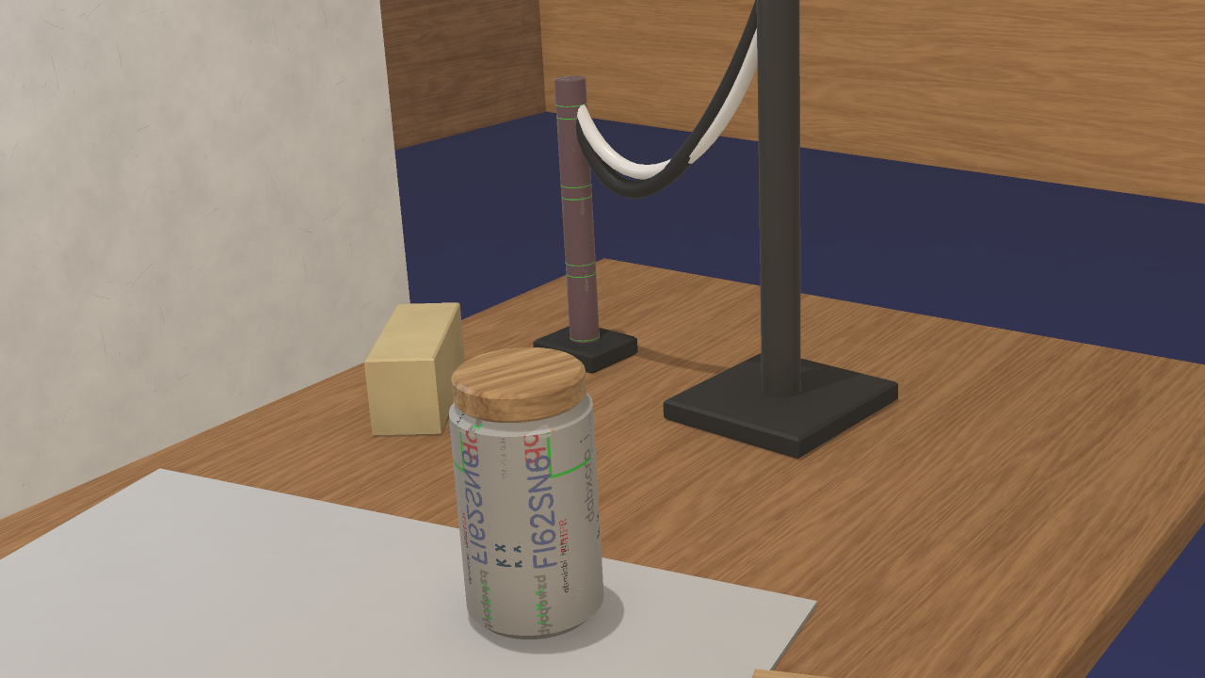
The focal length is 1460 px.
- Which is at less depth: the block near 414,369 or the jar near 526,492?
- I'd say the jar.
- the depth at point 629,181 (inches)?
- That's 40.4 inches.
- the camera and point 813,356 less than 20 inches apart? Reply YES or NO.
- NO
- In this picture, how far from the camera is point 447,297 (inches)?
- Depth: 132.9 inches.
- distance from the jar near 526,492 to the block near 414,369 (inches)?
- About 11.4 inches, straight-line.
